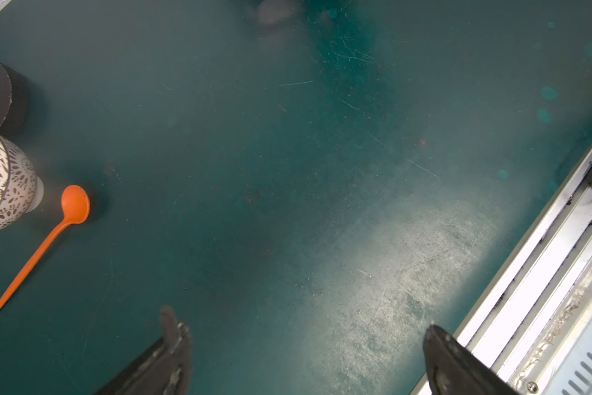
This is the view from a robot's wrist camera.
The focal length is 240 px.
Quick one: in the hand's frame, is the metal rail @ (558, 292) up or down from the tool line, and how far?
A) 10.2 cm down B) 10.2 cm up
A) 10.2 cm down
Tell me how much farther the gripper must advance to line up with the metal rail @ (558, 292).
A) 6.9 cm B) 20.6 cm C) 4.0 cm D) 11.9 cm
D) 11.9 cm
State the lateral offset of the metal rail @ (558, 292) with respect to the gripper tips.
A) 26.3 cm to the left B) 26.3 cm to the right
B) 26.3 cm to the right
